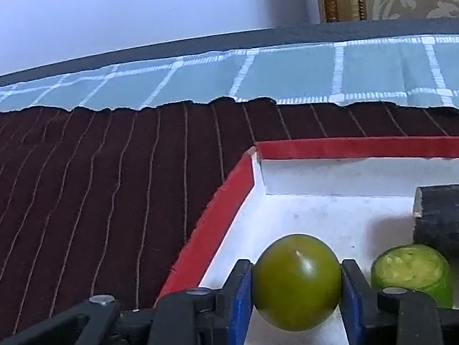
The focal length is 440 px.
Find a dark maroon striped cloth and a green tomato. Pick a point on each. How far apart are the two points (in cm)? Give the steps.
Dark maroon striped cloth: pixel (36, 196), depth: about 28.7 cm
Green tomato: pixel (297, 282), depth: about 13.3 cm
Difference in the image plane: about 19.4 cm
Depth difference = 28.7 - 13.3 = 15.4 cm
Distance = sqrt(difference in the image plane^2 + depth difference^2) = sqrt(19.4^2 + 15.4^2) = 24.8 cm
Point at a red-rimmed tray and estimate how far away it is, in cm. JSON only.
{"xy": [219, 208], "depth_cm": 19.9}
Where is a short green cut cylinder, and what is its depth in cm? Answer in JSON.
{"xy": [410, 273], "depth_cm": 15.9}
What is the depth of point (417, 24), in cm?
47.0
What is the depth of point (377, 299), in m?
0.110
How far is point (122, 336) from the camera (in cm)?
9.0
